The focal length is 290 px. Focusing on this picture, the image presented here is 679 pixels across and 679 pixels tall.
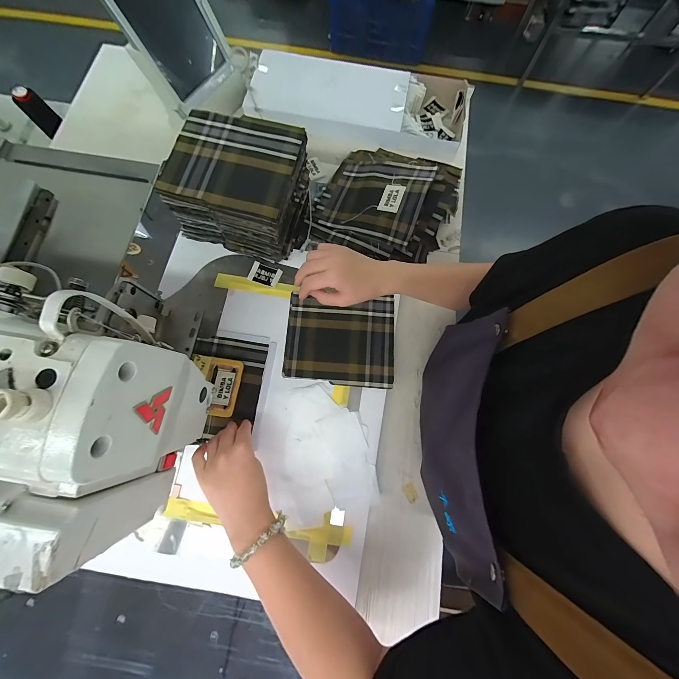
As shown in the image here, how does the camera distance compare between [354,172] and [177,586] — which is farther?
[354,172]

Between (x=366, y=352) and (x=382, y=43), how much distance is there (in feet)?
7.235

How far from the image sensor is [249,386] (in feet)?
1.423

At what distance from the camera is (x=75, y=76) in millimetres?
1455

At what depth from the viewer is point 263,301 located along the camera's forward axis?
46.5 cm

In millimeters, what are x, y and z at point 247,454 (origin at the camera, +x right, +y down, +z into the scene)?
(-109, 136, 338)

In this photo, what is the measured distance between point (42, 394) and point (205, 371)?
243 millimetres

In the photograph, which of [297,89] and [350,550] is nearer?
[350,550]

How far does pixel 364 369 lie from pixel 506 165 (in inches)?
70.94

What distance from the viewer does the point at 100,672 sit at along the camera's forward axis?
1.144 ft

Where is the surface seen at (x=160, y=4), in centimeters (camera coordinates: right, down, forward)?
(-26.8, -50.1, 42.7)

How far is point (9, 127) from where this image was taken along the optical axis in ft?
2.259

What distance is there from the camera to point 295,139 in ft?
1.300

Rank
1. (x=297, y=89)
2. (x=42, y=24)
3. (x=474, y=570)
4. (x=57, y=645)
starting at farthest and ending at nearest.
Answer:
(x=42, y=24) > (x=297, y=89) > (x=57, y=645) > (x=474, y=570)

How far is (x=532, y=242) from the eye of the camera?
5.591 feet

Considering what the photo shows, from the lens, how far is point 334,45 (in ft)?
5.775

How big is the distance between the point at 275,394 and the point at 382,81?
2.107 ft

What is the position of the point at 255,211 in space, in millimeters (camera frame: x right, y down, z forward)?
(-109, -166, 370)

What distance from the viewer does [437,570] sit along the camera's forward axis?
40.9 centimetres

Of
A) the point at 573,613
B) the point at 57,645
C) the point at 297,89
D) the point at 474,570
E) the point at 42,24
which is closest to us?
the point at 573,613

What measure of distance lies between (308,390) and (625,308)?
13.93 inches

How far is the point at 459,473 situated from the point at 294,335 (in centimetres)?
29.4

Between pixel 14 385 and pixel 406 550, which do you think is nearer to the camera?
pixel 14 385
